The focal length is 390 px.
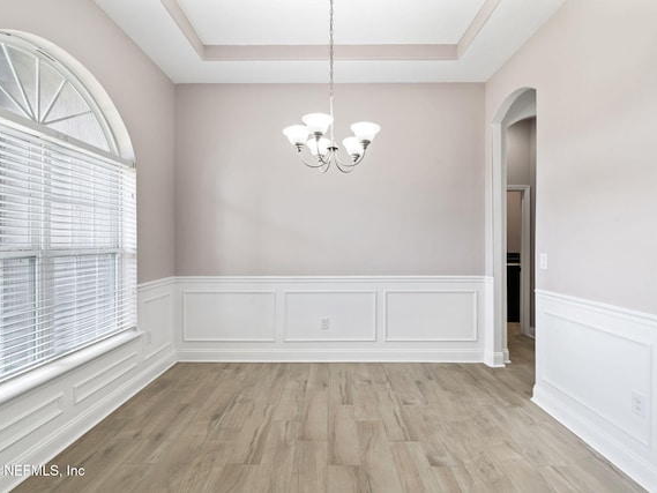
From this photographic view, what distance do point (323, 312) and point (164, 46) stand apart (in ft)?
9.24

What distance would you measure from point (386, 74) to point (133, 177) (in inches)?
98.5

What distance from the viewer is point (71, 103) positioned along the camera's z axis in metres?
2.59

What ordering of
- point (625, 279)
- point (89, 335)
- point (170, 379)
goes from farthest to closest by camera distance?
1. point (170, 379)
2. point (89, 335)
3. point (625, 279)

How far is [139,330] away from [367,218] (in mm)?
2354

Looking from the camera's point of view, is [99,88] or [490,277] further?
[490,277]

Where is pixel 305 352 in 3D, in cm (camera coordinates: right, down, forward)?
(-24, 110, 399)

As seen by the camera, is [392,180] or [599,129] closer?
[599,129]

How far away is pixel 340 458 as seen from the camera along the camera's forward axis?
7.28 ft

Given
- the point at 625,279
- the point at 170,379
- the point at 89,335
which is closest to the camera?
the point at 625,279

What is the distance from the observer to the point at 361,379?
11.4ft

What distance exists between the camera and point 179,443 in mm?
2371

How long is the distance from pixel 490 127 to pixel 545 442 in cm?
284

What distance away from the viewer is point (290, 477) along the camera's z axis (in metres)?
2.05

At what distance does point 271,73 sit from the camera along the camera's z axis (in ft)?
12.2

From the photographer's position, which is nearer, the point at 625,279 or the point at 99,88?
the point at 625,279

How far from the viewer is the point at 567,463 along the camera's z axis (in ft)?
7.17

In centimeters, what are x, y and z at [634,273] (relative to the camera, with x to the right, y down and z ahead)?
(164, 14, 207)

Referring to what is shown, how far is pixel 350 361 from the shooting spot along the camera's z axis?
3.97 metres

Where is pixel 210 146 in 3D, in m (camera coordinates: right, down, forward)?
(-1.22, -1.04, 3.97)

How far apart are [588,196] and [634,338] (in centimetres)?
89

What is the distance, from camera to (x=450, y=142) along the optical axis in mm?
3965

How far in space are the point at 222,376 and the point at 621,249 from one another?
3182 millimetres
